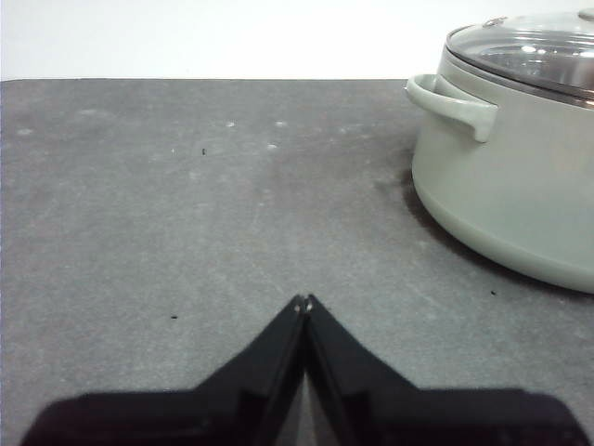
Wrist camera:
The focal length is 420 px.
(1) Can you tell if point column 569, row 298 is closer to the camera than point column 402, row 194? True or false?
Solution: true
(2) From this vantage point, how far off is point column 491, row 290, in millimetres? Answer in a sentence.
Solution: The camera depth at point column 491, row 290 is 304 millimetres.
(3) distance camera point column 26, row 237
In millimetres, please. Answer in a sentence.
Solution: The camera's distance to point column 26, row 237 comes out to 333 millimetres.
(4) What's the distance from my viewpoint to point column 407, row 300, in millimetres? Answer in a sentence.
Solution: In camera coordinates, point column 407, row 300 has a depth of 292 millimetres.
(5) For the log: distance between point column 491, row 290 and point column 145, row 203, in millimetres? Answer in a sentence.
Solution: The 3D distance between point column 491, row 290 and point column 145, row 203 comes to 294 millimetres.
(6) Which one is closer to the lens, point column 145, row 203 or point column 24, row 144, in this image? Answer in a sentence.
Solution: Point column 145, row 203 and point column 24, row 144 differ in depth, and the closer of them is point column 145, row 203.
(7) What distance is there between point column 407, row 300 and point column 569, row 298, in millimetres? Answer in a sentence.
Solution: From point column 407, row 300 to point column 569, row 298 it is 116 millimetres.
